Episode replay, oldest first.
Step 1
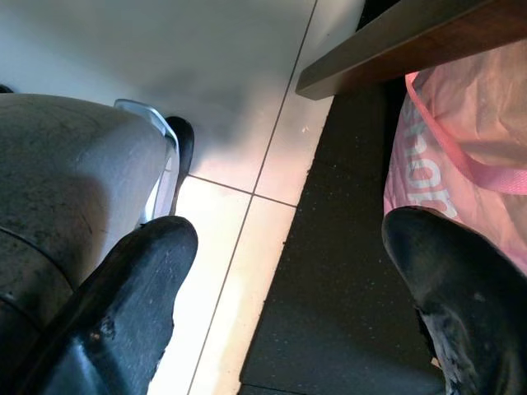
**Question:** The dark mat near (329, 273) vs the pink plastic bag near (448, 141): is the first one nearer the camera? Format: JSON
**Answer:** {"estimate": false}

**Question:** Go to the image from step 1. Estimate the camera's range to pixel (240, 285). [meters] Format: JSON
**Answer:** {"estimate_m": 0.612}

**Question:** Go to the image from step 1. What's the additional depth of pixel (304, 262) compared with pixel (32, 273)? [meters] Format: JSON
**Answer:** {"estimate_m": 0.533}

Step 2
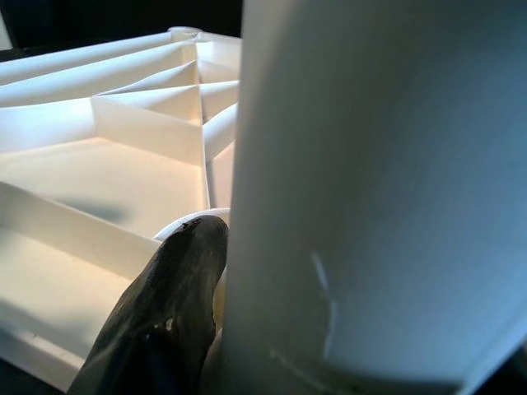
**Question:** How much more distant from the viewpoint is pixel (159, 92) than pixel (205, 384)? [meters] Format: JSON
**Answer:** {"estimate_m": 0.166}

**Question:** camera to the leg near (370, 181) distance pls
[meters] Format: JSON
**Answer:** {"estimate_m": 0.052}

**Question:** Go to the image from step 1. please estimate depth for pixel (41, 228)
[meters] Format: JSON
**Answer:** {"estimate_m": 0.083}

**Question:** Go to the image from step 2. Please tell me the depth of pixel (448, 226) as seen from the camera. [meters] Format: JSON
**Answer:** {"estimate_m": 0.051}

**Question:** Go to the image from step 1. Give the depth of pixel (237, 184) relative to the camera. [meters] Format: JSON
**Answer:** {"estimate_m": 0.586}

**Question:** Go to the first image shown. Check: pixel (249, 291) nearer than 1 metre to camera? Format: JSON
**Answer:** {"estimate": true}

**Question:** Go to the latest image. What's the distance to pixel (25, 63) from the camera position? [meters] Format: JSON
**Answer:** {"estimate_m": 0.244}

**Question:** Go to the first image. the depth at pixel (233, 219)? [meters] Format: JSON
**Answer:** {"estimate_m": 0.599}

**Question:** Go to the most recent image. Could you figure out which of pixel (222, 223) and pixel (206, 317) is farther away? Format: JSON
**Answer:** {"estimate": "pixel (222, 223)"}

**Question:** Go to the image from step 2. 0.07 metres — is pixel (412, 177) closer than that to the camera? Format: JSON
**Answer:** {"estimate": true}

